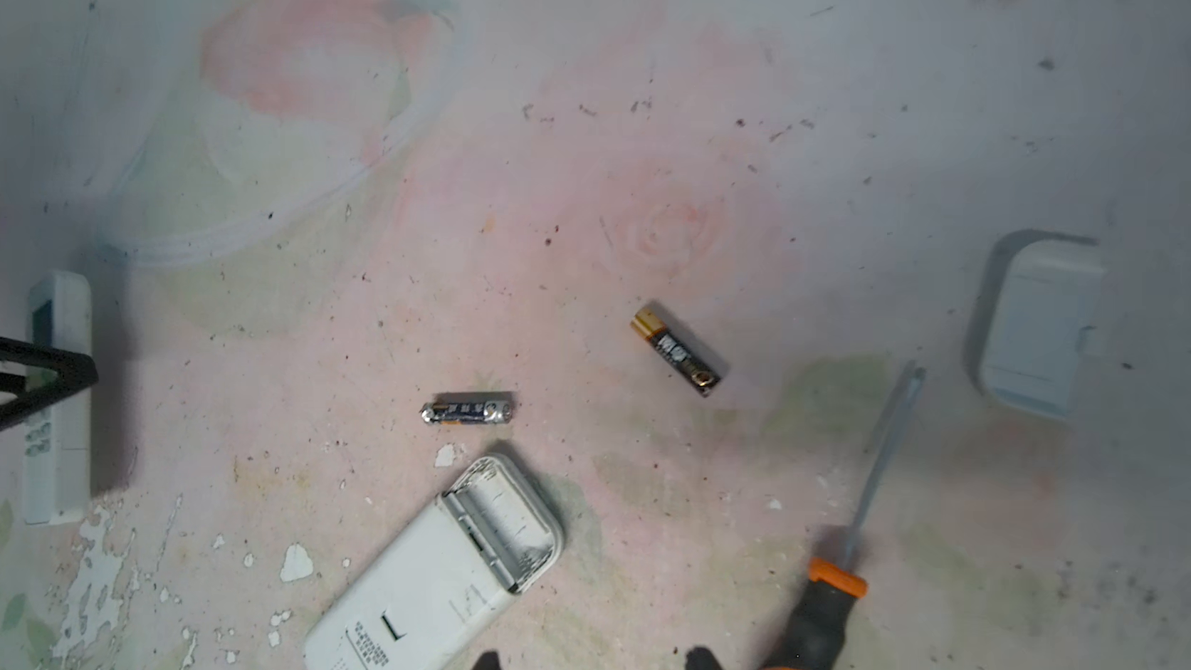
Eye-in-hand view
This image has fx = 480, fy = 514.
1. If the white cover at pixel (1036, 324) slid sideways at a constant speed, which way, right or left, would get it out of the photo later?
Left.
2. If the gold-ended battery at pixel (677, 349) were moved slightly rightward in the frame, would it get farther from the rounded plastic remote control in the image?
Yes.
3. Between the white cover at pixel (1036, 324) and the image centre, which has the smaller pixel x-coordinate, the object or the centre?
The centre.
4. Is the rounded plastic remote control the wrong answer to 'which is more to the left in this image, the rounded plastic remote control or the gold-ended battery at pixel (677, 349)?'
No.
